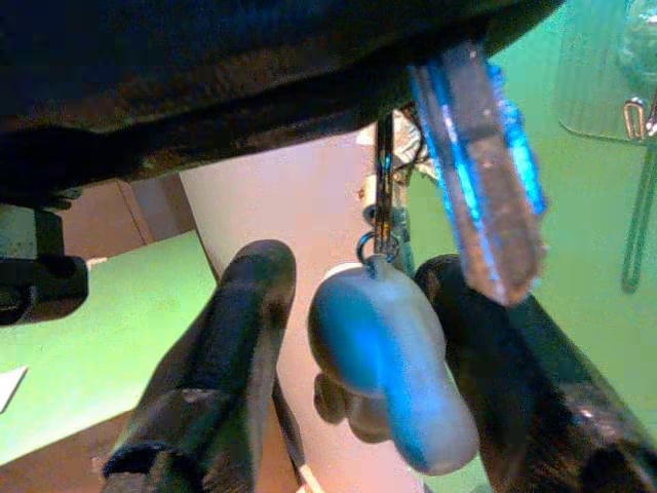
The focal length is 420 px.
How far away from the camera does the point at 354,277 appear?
0.084 m

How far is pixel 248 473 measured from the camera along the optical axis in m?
0.061

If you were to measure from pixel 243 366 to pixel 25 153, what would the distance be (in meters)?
0.051

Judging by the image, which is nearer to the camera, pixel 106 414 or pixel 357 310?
pixel 357 310

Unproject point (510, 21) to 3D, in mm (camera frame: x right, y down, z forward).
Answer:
(22, -27, 51)

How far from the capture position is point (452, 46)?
0.171 feet

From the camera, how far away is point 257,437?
0.064 meters

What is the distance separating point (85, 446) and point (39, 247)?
630 mm

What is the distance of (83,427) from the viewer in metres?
0.577

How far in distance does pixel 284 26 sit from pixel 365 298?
0.048 m

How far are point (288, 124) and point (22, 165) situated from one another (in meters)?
0.049

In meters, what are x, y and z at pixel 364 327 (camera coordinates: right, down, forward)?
(0.006, 0.016, 0.076)

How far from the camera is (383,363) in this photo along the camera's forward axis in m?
0.072

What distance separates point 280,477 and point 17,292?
3.056 feet

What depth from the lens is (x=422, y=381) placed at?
6.7 cm

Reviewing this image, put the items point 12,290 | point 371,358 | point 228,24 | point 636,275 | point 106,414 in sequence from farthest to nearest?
point 106,414 > point 636,275 > point 12,290 > point 371,358 > point 228,24

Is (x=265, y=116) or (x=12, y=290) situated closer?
(x=265, y=116)

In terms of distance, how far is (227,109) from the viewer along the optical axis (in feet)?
0.201

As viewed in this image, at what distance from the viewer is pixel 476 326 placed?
0.072 meters

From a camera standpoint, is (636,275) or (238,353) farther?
(636,275)

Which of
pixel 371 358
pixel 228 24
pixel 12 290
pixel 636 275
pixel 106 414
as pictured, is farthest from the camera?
pixel 106 414

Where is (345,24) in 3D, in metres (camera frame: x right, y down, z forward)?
(0.002, -0.024, 0.047)

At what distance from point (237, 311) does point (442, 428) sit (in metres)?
0.039
